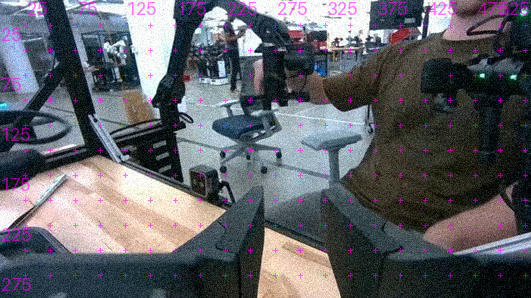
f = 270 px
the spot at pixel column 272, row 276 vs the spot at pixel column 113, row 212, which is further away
the spot at pixel column 113, row 212
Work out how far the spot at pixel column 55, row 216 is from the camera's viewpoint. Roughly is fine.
It's about 44 centimetres away.
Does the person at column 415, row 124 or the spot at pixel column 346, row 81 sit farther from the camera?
That's the spot at pixel column 346, row 81.
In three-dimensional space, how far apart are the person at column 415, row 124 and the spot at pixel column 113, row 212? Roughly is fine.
Roughly 58 centimetres in a straight line.
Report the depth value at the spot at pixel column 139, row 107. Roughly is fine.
I'd estimate 335 centimetres.
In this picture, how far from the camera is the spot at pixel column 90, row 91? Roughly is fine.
68 centimetres.
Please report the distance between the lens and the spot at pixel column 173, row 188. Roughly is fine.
It's roughly 51 centimetres from the lens.
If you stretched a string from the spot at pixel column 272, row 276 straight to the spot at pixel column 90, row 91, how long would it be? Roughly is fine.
Roughly 66 centimetres in a straight line.
